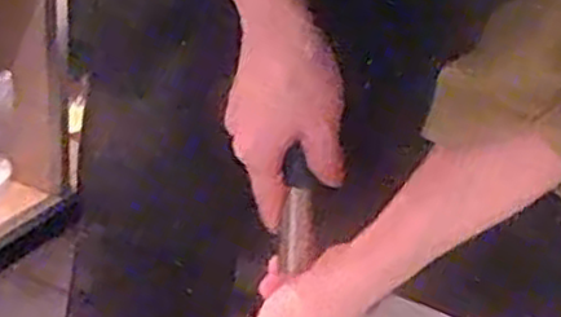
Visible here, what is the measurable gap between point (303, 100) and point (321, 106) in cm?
1.0

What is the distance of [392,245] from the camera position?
17.79 inches

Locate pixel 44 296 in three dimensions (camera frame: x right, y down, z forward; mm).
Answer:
(-326, 191, 1228)

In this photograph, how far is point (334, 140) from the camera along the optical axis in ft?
1.527

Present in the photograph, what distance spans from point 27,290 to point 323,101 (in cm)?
87.9

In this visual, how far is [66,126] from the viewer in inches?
48.64

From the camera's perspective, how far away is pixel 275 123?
459 mm

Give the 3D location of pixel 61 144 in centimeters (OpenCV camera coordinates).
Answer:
(-30.3, -2.0, 123.2)

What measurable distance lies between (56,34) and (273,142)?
0.757m

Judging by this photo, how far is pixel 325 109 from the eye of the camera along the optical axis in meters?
0.455

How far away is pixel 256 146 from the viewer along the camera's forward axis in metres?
0.463

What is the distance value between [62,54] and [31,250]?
285mm

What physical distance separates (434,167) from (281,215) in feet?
0.361

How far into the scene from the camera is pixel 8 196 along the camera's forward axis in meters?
1.241

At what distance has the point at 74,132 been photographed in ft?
4.102

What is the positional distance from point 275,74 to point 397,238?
104 mm

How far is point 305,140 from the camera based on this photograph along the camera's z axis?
465 mm

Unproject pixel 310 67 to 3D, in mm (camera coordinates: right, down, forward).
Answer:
(15, -46, 447)
